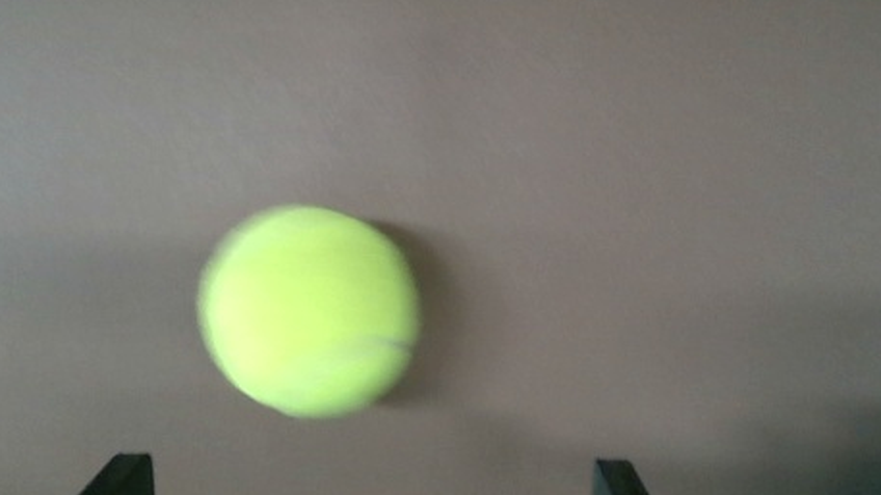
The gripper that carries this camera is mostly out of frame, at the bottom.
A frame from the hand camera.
L/R of the tennis ball w.r.t. gripper = left
the tennis ball up/down from approach axis (gripper frame) (inches; use signs: + is down) = -1
gripper advance needed to reach the tennis ball (inches) = 3
